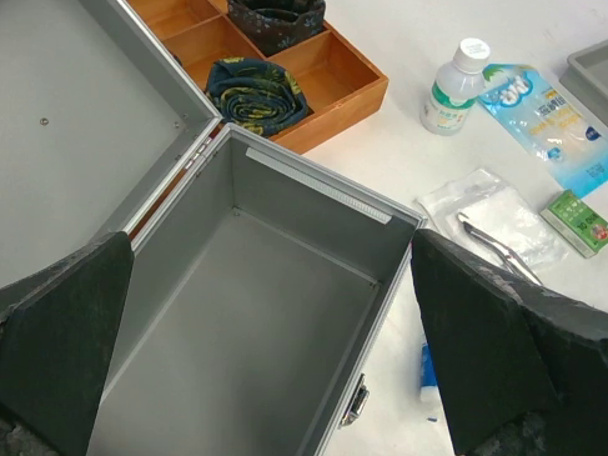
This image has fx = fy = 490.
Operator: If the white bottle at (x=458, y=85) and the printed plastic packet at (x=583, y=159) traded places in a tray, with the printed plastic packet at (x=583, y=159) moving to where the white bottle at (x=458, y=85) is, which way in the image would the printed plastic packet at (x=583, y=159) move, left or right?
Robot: left
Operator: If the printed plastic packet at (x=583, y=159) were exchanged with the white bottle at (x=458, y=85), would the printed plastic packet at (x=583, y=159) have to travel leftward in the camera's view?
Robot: yes
